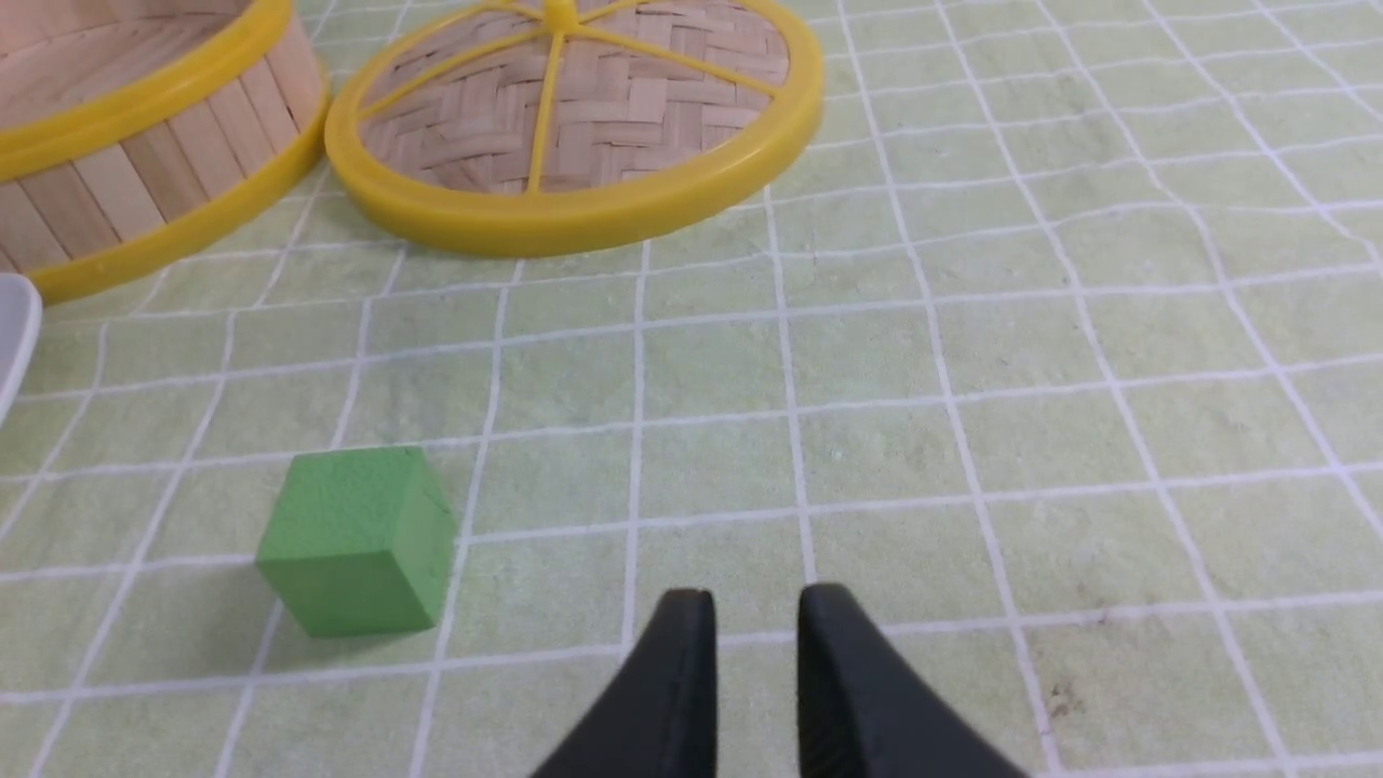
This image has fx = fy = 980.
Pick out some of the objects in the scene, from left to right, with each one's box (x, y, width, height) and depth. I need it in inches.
white plate: [0, 273, 42, 148]; 13.2 in
yellow woven basket: [0, 0, 328, 305]; 14.5 in
green block: [256, 447, 201, 191]; 9.3 in
yellow woven basket lid: [327, 0, 494, 256]; 15.5 in

